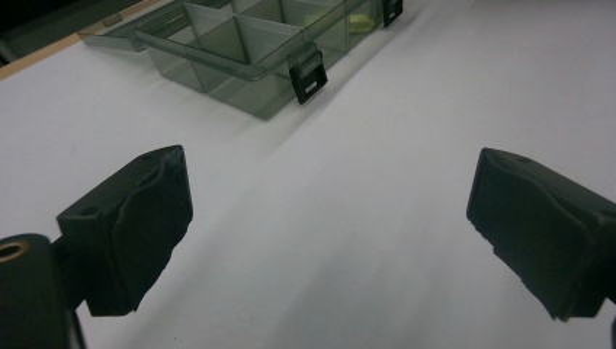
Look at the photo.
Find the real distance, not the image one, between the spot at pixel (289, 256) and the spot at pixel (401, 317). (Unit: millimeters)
around 52 mm

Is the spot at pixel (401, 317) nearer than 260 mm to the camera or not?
yes

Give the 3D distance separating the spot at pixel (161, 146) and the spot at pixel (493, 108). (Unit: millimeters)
around 209 mm

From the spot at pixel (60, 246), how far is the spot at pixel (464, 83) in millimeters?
around 224 mm

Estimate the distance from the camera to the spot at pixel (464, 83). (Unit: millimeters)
around 207 mm

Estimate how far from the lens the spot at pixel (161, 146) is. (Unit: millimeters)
around 205 mm

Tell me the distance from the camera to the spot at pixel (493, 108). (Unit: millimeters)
around 188 mm

